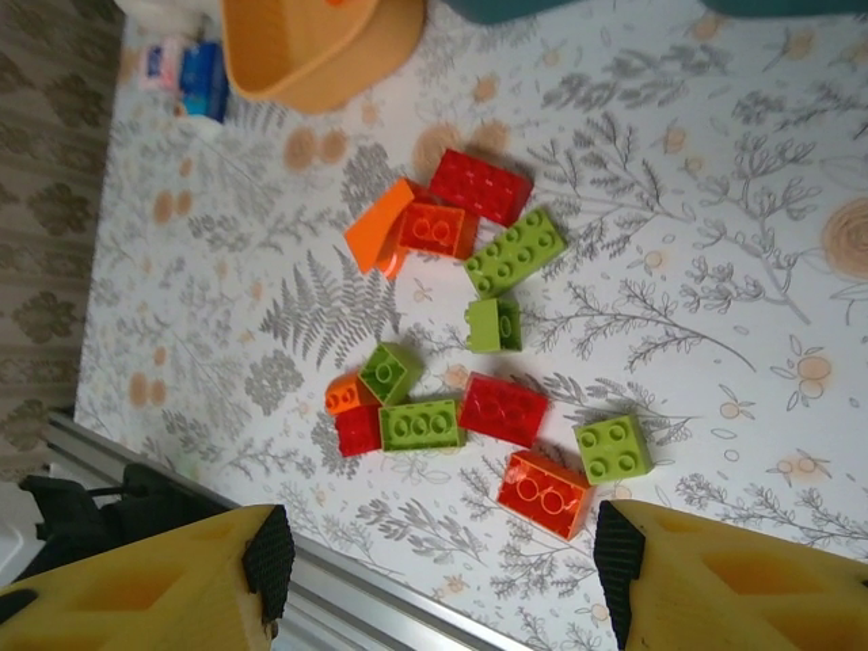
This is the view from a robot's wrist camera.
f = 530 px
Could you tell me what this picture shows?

A yellow-and-black gripper reaches over a pale, plant-patterned surface scattered with red, orange and green toy bricks, with an orange container and teal objects near the top edge.

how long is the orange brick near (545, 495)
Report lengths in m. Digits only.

0.051

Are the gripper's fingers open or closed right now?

The gripper is open.

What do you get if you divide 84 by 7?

84 divided by 7 is 12.

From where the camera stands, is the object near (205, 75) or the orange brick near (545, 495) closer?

orange brick

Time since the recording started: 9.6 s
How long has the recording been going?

9.6 seconds

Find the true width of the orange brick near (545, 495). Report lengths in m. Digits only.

0.035

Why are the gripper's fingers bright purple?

They aren't purple; the fingers are yellow with black parts.

